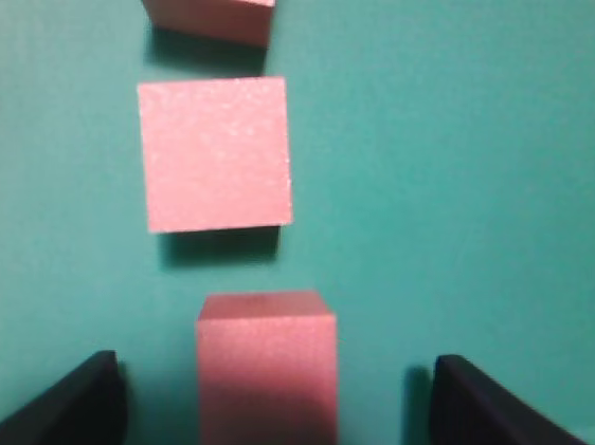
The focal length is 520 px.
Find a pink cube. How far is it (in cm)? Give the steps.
Pixel: (268, 344)
Edge pixels: (199, 377), (336, 372)
Size in pixels = √((336 − 199)² + (377 − 372)²) = 137 px
Actual size ≈ 2.9 cm
Distance = focal length × actual size / size in pixels = 520 × 2.9 / 137 = 11.0 cm
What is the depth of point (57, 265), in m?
0.135
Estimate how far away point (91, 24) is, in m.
0.132
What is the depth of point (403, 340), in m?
0.144
